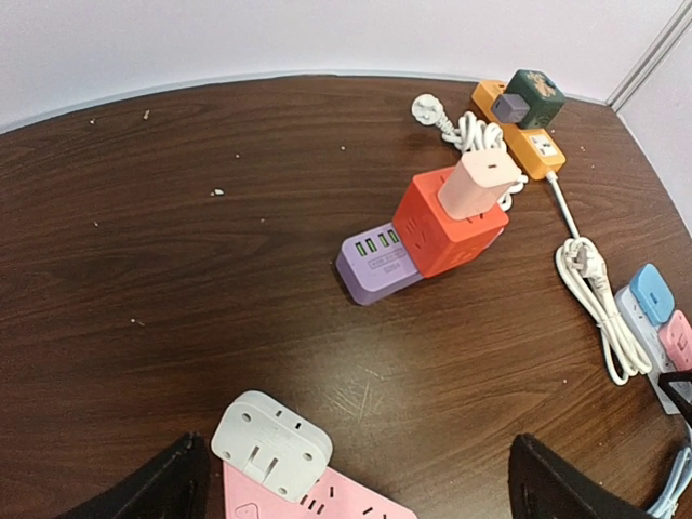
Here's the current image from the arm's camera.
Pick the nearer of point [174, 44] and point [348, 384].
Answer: Point [348, 384]
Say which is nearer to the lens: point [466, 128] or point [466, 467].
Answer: Point [466, 467]
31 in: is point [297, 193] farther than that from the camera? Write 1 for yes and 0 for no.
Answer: 0
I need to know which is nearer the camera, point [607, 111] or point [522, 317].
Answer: Point [522, 317]
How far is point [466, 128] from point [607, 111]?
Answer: 17.8 in
